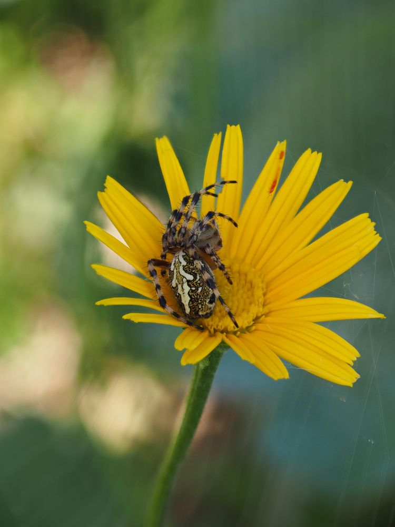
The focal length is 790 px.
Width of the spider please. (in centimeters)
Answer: 1.0 cm
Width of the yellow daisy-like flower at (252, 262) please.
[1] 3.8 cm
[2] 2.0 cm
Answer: [1] 3.8 cm
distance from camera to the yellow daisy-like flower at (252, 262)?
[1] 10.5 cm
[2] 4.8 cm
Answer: [1] 10.5 cm
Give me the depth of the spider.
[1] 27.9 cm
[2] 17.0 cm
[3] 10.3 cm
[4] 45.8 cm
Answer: [3] 10.3 cm
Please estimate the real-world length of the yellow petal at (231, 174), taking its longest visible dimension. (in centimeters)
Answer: 1.5 cm
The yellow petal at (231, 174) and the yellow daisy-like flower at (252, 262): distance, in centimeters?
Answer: 1.2 cm
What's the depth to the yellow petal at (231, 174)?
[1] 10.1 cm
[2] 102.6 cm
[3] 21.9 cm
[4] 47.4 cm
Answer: [1] 10.1 cm
